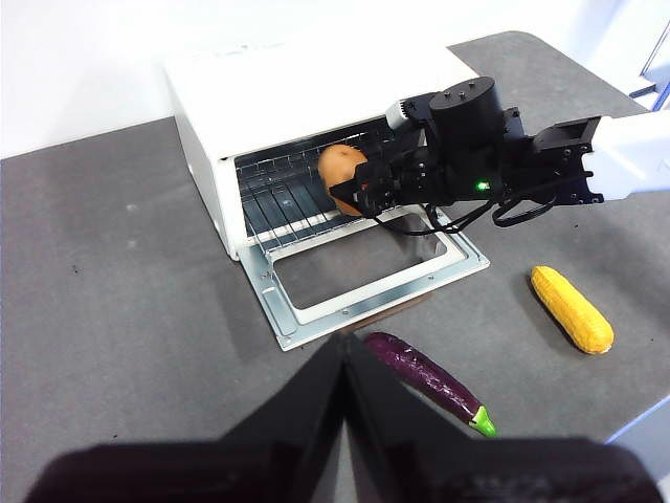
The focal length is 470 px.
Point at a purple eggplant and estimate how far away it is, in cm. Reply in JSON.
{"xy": [410, 364], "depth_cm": 52.7}
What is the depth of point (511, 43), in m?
1.061
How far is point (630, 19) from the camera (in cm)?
134.0
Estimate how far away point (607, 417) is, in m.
0.540
